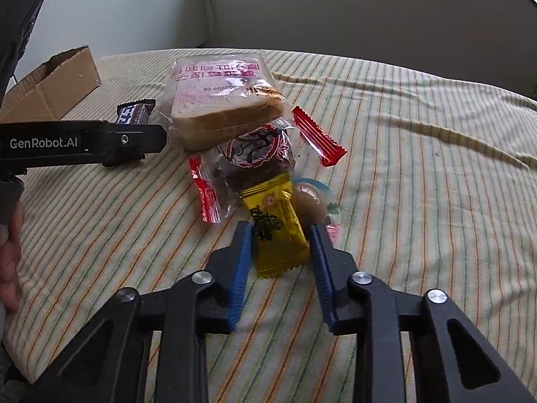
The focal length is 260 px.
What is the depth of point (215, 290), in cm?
7.2
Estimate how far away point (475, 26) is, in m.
0.437
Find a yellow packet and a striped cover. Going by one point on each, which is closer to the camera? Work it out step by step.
Yellow packet: at (280, 242), depth ≈ 11.1 cm
Striped cover: at (461, 190), depth ≈ 14.0 cm
Comparison: 11.1 < 14.0
Answer: yellow packet
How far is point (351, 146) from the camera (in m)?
0.174
